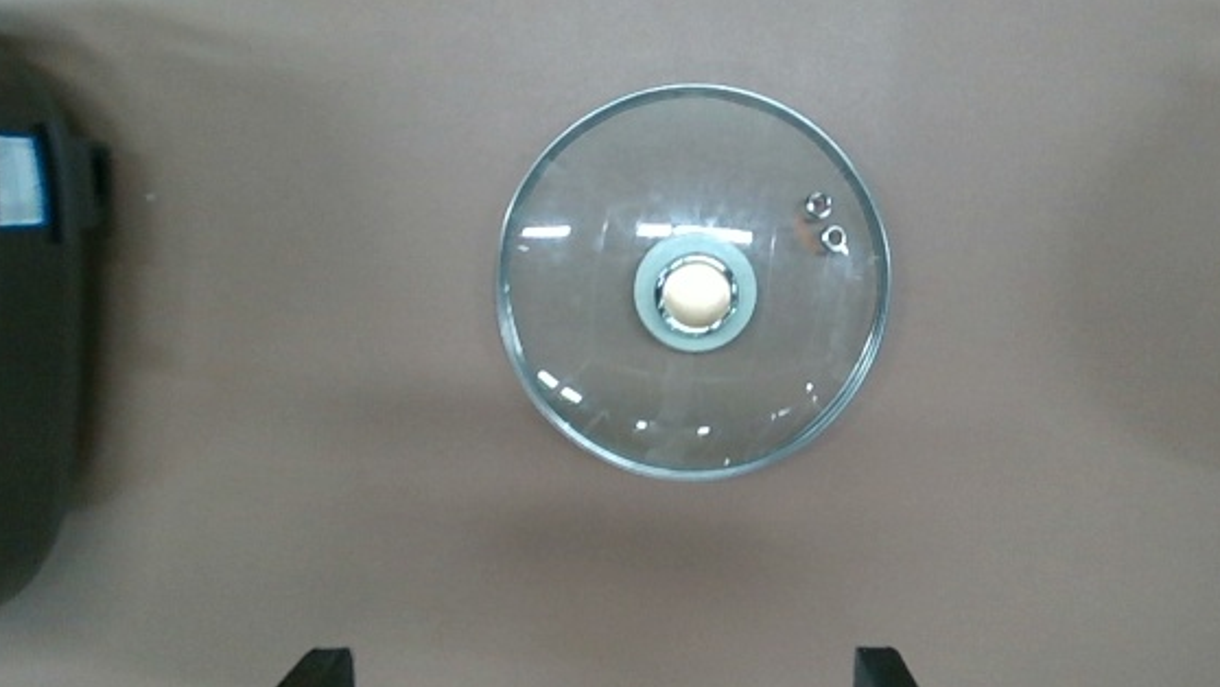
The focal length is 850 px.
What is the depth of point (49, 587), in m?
0.564
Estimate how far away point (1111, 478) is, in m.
0.541
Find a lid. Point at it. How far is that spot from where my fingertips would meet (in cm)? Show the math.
Where the fingertips would meet: at (607, 667), depth ≈ 16.4 cm
Lid: at (694, 270), depth ≈ 51.1 cm
Ahead = object depth − fingertip depth = 51.1 − 16.4 = 34.7 cm
Right of the fingertips ≈ 3.1 cm
Down from the fingertips ≈ -10.8 cm
Total distance = √(ahead² + right² + down²) = √(34.7² + 3.1² + (-10.8)²) = 36.5 cm
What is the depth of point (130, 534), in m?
0.556
